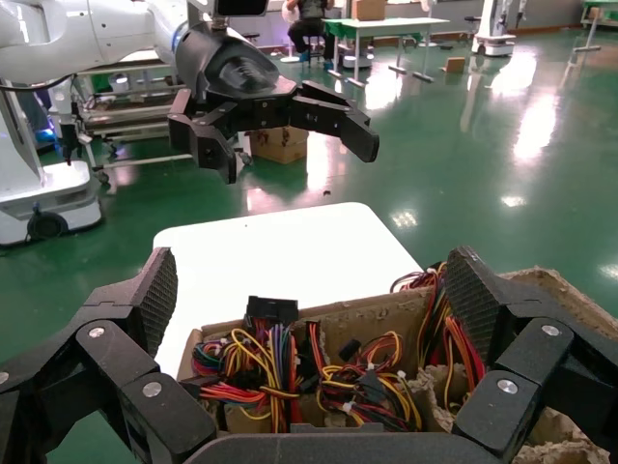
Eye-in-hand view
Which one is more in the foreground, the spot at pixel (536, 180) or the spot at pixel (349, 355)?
The spot at pixel (349, 355)
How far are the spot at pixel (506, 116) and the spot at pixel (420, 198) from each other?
1.86m
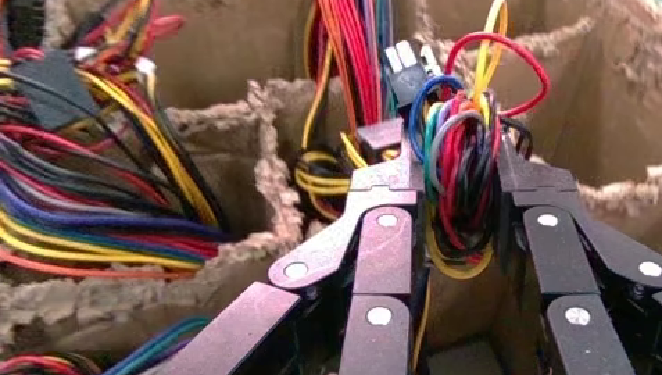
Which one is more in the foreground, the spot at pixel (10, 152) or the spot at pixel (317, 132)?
The spot at pixel (10, 152)
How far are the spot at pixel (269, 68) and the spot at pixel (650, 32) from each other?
0.19m
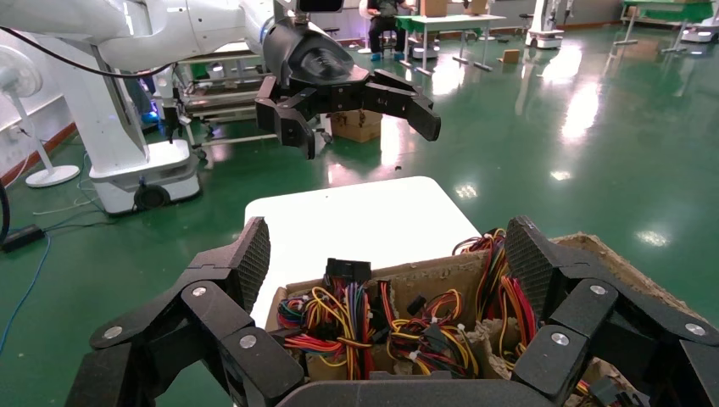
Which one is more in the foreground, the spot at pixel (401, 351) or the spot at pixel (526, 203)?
The spot at pixel (401, 351)
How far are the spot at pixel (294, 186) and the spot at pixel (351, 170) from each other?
0.43m
